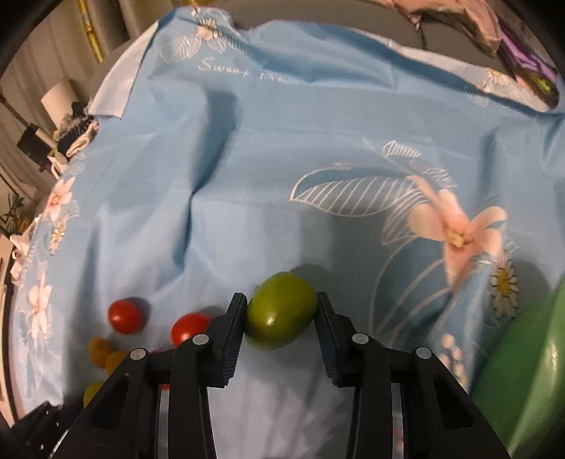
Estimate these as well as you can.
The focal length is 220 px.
1. For this photo, is the glossy green oval fruit seen at column 280, row 311 or the point at column 366, row 200 closer to the camera?
glossy green oval fruit seen at column 280, row 311
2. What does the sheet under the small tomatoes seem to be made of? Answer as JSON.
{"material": "fabric"}
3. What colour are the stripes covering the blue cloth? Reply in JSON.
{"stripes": null, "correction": "The cloth isn't striped; it has a flower and leaf print."}
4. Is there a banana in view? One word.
No
